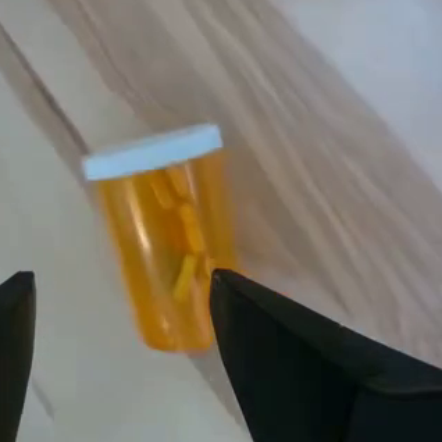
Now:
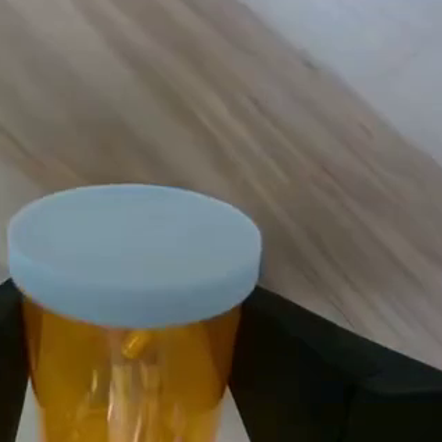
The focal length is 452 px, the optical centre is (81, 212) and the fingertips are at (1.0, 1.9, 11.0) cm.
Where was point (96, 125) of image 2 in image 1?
[185, 83]
